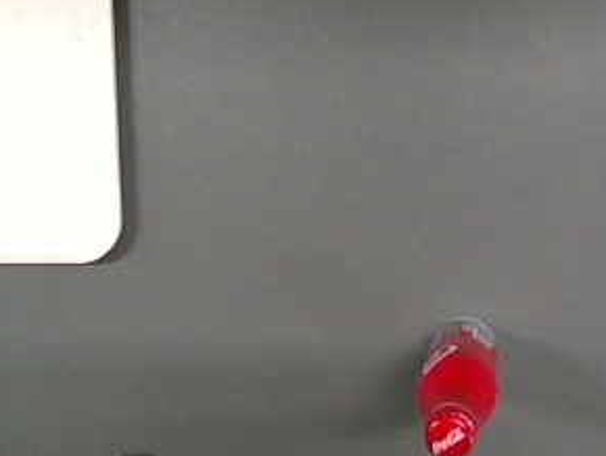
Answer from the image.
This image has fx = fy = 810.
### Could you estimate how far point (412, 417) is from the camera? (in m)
~0.633 metres

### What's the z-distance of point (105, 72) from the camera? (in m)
~0.661 metres

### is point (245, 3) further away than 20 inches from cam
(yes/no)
Yes

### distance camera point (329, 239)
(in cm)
~63.5 centimetres

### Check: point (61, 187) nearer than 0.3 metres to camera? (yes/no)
No

